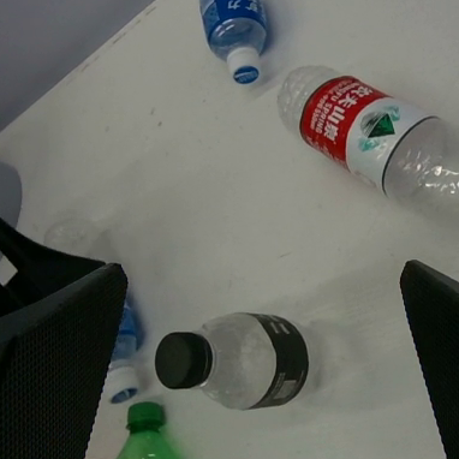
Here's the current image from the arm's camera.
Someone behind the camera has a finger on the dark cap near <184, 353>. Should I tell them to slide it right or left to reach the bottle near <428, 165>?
Right
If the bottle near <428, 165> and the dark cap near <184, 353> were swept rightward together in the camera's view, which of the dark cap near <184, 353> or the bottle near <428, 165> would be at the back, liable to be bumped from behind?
The dark cap
